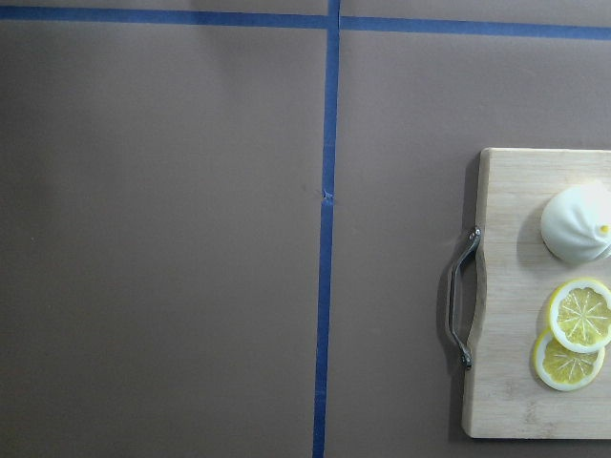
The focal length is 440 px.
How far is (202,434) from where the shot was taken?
1.246ft

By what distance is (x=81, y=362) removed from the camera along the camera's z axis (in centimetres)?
37.1

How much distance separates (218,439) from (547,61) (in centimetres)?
41.1

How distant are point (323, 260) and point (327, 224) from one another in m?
0.03

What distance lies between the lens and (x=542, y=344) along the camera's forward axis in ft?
1.17

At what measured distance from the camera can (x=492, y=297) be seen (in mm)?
357

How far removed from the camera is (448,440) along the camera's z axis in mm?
383

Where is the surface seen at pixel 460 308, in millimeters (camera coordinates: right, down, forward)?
(129, 65, 372)

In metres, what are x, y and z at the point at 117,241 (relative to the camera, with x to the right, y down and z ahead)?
(-0.153, 0.008, 0.361)

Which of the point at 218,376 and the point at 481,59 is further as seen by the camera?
the point at 218,376

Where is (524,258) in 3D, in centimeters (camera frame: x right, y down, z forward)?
(17.4, 2.1, 35.3)

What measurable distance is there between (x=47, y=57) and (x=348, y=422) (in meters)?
0.38

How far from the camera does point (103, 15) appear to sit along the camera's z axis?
341 millimetres

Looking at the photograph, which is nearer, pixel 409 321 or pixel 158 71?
pixel 158 71

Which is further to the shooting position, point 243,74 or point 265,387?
point 265,387

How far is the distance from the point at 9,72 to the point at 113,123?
3.50 inches

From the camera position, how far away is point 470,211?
36.2 cm

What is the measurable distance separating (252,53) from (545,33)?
230 millimetres

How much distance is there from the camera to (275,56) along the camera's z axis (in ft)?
1.14

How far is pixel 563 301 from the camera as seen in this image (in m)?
0.35

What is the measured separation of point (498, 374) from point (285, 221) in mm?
215
